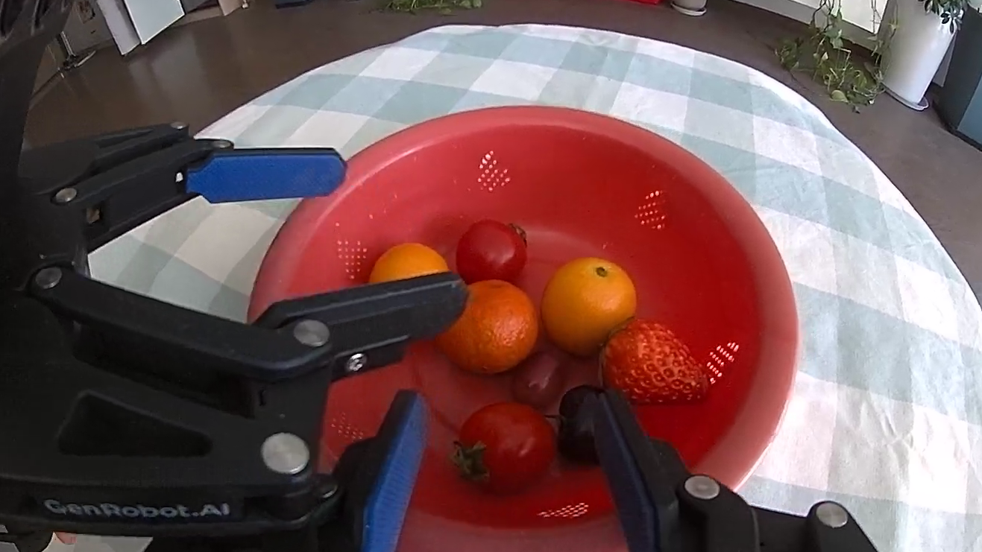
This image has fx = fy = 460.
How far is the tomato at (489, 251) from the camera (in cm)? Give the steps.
Real span ≈ 3.1 cm
Edges: (455, 251), (526, 251)
Apparent span = 526 - 455 = 71 px
Distance from the camera = focal length · real span / apparent span = 460 · 3.1 / 71 = 20.1 cm
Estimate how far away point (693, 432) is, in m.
0.13
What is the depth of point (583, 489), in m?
0.14
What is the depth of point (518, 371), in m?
0.18
